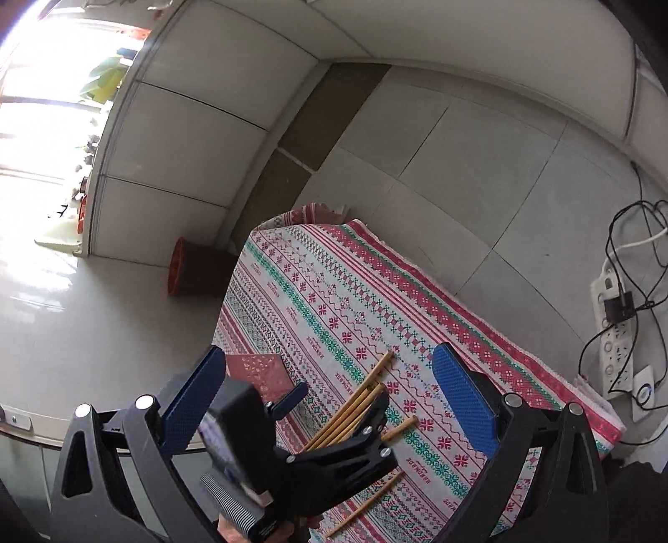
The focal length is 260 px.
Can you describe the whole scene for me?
A cloth with red, green and white patterned stripes is spread out in the middle, with thin wooden sticks near a black device held by a hand. Your gripper's jaws come in from the bottom, with blue pads on their inner sides. Around the cloth are grey floor tiles, pale panels, a dark reddish-brown container, and a white power strip with tangled black cables on the right.

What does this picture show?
A black gripper and another black device are held over a patterned cloth with several thin wooden sticks, with a tiled floor around it.

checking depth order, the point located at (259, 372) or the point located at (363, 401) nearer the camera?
The point located at (363, 401).

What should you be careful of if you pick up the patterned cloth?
Don't spill the sticks on it.

